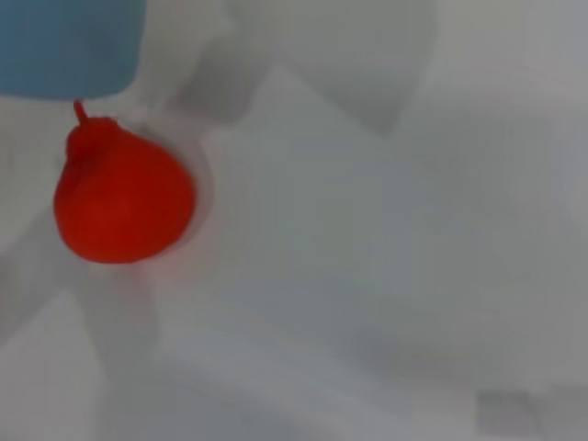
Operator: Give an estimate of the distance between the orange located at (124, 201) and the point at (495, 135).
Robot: roughly 19.5 cm
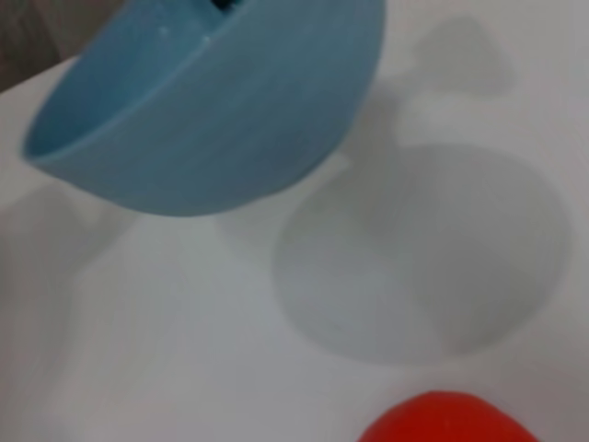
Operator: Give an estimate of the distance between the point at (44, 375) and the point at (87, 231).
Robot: roughly 10.3 cm
